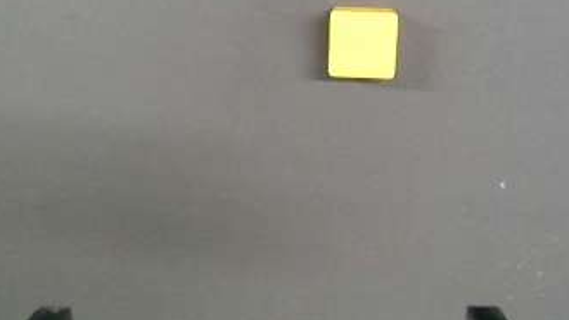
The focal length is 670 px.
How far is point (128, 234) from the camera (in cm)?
59.8
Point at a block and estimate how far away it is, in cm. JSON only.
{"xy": [364, 44], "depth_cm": 50.1}
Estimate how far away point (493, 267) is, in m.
0.577
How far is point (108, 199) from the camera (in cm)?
59.4
